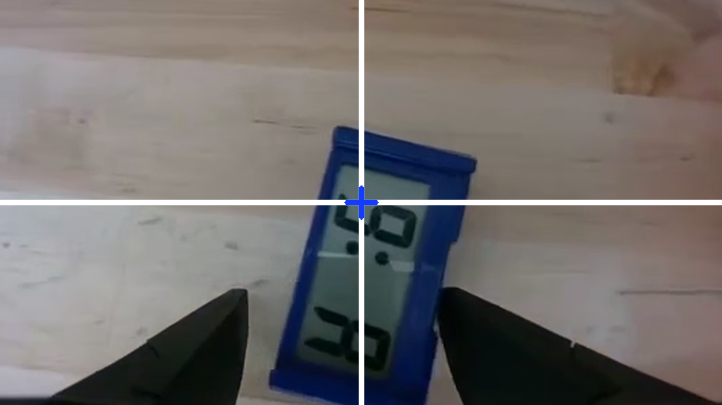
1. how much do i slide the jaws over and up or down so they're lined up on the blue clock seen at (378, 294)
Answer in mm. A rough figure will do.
right 6 mm / up 9 mm
